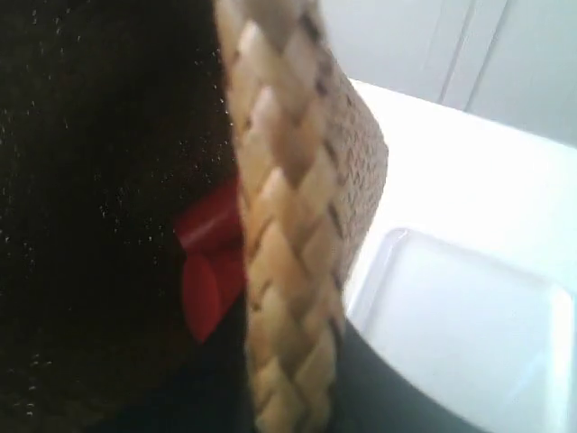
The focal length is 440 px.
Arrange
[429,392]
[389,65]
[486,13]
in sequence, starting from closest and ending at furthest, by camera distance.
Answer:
1. [429,392]
2. [486,13]
3. [389,65]

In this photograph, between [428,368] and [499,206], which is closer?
[428,368]

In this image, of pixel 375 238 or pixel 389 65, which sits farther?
pixel 389 65

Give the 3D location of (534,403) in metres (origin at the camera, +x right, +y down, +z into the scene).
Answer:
(0.207, 0.175, 0.377)

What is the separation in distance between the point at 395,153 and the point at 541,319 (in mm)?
260

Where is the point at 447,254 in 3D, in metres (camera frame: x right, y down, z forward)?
(0.172, 0.064, 0.482)

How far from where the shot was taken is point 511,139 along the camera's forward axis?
0.610 meters

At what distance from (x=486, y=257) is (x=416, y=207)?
0.305 ft

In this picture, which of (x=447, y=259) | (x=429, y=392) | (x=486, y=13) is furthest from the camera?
(x=486, y=13)

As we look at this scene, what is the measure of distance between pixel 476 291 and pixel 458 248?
5.4 cm

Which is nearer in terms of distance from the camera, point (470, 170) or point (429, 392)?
point (429, 392)

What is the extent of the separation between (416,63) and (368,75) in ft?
0.256

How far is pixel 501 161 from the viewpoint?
580 mm

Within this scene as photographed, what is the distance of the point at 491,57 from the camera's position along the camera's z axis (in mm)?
588

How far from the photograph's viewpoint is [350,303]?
444 mm

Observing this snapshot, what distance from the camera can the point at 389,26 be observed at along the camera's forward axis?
2.127ft

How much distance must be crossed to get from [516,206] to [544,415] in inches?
9.34

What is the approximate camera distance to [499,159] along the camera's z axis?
58.3 centimetres

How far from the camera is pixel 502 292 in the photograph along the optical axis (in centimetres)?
45.0

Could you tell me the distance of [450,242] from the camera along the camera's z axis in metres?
0.493

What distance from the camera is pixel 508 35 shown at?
1.859ft

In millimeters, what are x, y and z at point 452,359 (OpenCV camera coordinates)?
(148, 148, 404)

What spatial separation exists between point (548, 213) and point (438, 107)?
22.1 centimetres
